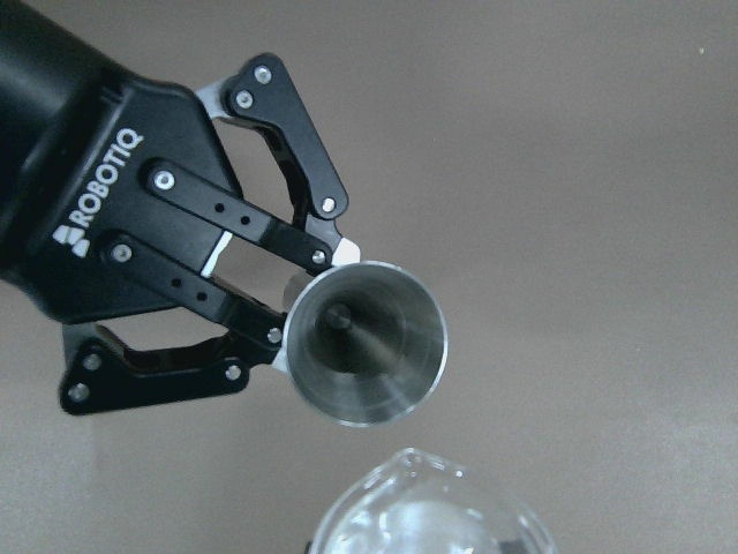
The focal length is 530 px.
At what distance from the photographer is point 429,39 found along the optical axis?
1.097 feet

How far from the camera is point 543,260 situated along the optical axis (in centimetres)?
32.9

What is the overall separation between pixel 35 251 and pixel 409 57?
0.255 m

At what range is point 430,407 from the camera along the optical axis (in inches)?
12.92

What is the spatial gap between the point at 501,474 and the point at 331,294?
20.9 centimetres

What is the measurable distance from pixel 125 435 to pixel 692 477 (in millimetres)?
350

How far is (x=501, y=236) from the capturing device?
0.330 m

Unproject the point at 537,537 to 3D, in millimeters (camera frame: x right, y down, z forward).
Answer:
(102, 159, 323)

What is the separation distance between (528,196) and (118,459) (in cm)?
30.3

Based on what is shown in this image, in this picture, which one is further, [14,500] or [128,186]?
[14,500]

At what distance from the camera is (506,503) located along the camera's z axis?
12.79 inches

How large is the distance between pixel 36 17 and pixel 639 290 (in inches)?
12.76

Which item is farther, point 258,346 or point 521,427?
point 521,427

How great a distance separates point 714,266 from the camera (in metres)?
0.326

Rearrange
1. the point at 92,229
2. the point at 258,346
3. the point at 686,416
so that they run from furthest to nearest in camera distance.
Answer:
the point at 686,416 > the point at 258,346 > the point at 92,229

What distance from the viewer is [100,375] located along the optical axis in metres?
0.162

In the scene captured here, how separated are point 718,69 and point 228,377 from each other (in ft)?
1.132

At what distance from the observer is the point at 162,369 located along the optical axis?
0.561 feet

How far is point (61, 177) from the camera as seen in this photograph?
147 millimetres

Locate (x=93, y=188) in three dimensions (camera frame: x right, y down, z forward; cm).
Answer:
(-7.9, -2.5, 15.3)

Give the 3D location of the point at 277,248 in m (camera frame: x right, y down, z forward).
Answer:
(-0.031, -0.009, 0.175)

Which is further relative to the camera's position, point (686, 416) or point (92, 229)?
point (686, 416)

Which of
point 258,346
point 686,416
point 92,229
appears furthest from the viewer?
point 686,416
